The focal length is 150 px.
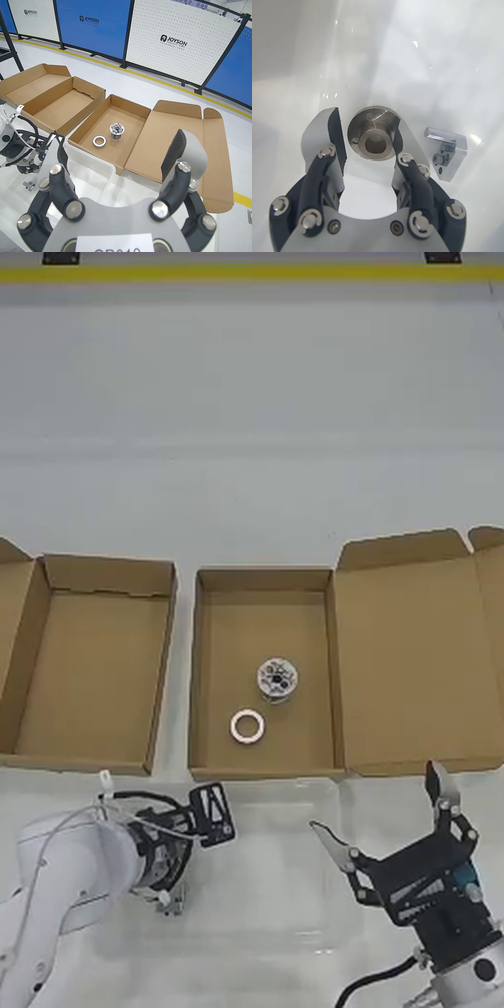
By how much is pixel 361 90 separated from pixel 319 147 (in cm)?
6.4

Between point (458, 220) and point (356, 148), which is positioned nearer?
point (458, 220)

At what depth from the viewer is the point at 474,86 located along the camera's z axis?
0.426 ft

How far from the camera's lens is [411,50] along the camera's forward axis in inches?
4.63

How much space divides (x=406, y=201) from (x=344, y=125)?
91mm

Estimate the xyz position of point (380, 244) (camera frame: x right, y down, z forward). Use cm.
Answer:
(0.1, 4.5, 5.6)

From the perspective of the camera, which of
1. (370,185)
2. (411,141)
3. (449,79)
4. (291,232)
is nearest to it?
(291,232)

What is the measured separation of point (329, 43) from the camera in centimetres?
11.4

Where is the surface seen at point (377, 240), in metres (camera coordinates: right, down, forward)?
(0.000, 0.044, 0.057)

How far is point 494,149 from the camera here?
15.5 cm

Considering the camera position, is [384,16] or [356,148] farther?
[356,148]

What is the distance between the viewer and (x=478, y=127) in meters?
0.14

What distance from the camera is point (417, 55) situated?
11.9 cm

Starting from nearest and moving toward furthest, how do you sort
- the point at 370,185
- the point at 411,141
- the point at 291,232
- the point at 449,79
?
the point at 291,232, the point at 411,141, the point at 449,79, the point at 370,185

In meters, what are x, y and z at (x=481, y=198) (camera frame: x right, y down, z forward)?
(0.119, 0.084, 0.180)

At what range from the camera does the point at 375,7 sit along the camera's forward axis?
10.5cm

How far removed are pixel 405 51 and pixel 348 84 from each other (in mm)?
53

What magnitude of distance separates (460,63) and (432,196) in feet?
0.34

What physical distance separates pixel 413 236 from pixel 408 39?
4.83 inches

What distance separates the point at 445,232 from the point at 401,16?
0.13m

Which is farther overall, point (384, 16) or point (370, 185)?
point (370, 185)

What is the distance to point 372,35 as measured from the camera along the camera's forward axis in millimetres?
113

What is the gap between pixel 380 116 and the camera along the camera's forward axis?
13.1cm
